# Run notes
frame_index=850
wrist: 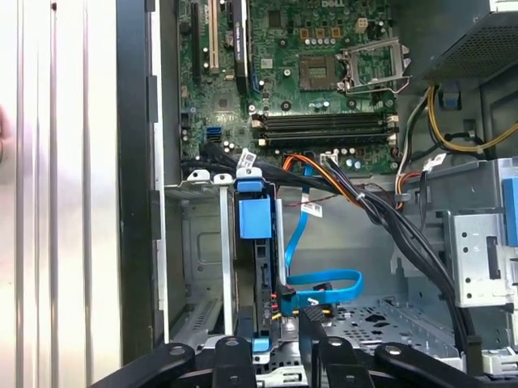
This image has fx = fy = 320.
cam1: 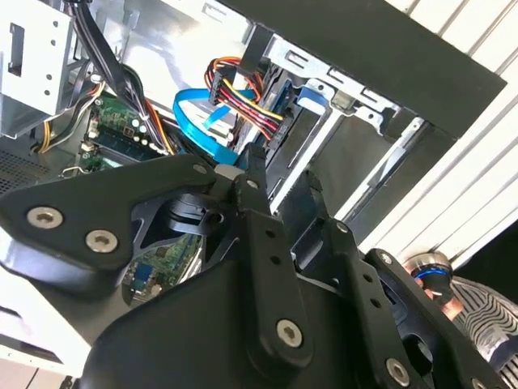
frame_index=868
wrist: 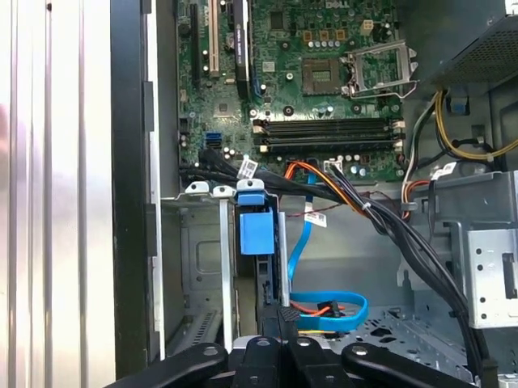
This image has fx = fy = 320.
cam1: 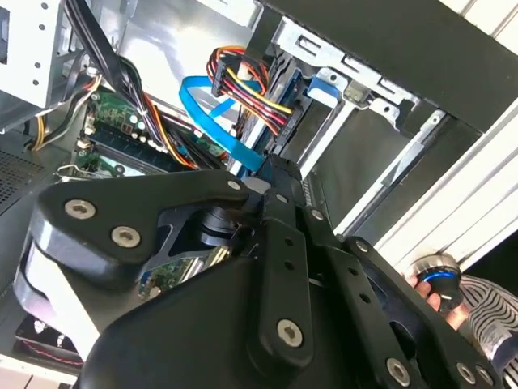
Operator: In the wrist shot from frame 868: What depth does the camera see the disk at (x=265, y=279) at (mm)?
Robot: I'd estimate 209 mm.
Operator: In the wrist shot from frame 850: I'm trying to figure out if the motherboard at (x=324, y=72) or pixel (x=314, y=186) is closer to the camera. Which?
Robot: Pixel (x=314, y=186) is closest.
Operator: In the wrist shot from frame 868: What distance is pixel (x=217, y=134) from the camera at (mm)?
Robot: That's 347 mm.
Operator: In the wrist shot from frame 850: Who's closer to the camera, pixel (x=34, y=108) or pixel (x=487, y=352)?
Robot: Closer: pixel (x=487, y=352)
